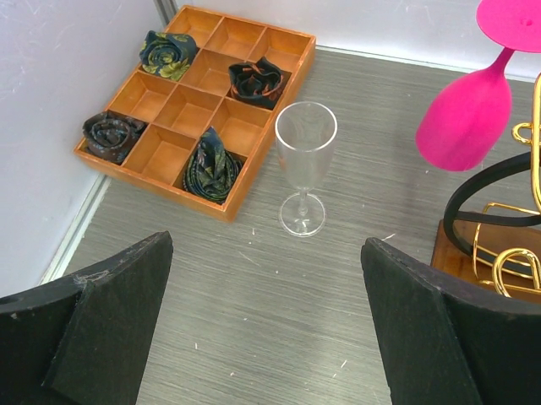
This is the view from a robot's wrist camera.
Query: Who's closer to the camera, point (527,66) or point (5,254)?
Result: point (5,254)
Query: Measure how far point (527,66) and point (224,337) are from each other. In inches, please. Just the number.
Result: 25.3
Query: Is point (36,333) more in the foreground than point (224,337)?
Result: yes
